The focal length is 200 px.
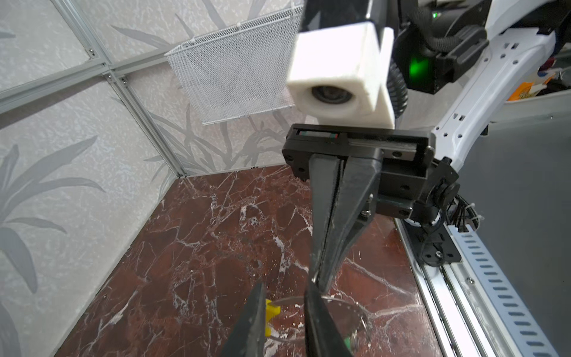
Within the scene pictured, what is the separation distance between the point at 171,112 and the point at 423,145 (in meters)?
0.761

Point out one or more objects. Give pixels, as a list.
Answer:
- yellow sleeve (271, 311)
- band (346, 301)

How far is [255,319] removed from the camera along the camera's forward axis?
0.070 metres

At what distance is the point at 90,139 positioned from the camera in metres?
0.549

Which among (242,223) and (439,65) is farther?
(242,223)

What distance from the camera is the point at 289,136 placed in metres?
0.160

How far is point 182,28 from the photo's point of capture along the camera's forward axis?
532 millimetres

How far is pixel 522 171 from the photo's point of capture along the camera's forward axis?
45.1 centimetres

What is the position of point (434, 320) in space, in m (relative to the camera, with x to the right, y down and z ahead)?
(0.230, 0.206, 0.307)

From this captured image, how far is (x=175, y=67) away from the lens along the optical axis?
488 millimetres

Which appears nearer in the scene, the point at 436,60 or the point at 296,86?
the point at 296,86

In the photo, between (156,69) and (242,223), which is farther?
(156,69)

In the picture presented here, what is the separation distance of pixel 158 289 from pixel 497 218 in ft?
2.382

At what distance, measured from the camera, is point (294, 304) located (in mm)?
369

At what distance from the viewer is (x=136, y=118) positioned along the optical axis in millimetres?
675

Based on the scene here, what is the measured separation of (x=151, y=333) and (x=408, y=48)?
0.581 meters

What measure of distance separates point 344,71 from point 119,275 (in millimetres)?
678

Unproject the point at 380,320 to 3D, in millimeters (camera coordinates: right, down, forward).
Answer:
(155, 216, 322)
